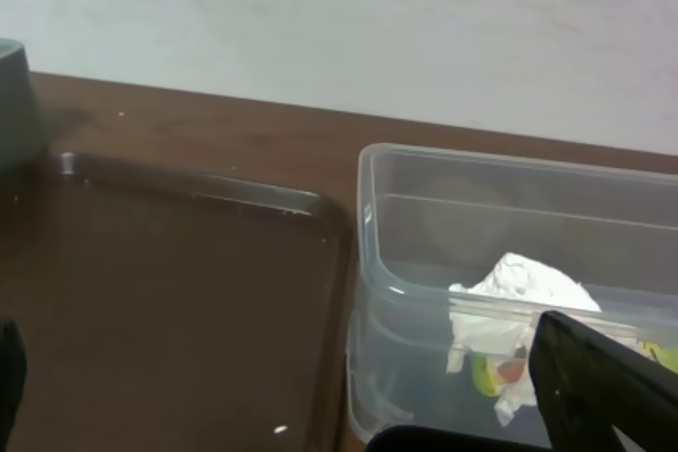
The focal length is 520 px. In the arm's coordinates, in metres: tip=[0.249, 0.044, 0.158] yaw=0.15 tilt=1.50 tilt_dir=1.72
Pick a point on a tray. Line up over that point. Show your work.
Tray: at (164, 271)
Where the gripper would land: below the image
Offset right in the image ≈ -0.069 m
Offset up in the image ≈ 0.212 m
Image right, in the arm's axes = (cos(yaw), sin(yaw)) = (cos(0.15), sin(0.15)) = (0.989, 0.149)
Image up, in the arm's axes = (-sin(yaw), cos(yaw)) = (-0.149, 0.989)
Move = offset right × image right + offset up × image up = -0.069 × (0.989, 0.149) + 0.212 × (-0.149, 0.989) = (-0.100, 0.199) m
New position = tip + move = (0.249, 0.044) + (-0.100, 0.199) = (0.149, 0.243) m
Length of the move = √((-0.100)² + 0.199²) = 0.223 m
Lined up to begin with (within 0.02 m)? 0.223 ≥ 0.02, so no
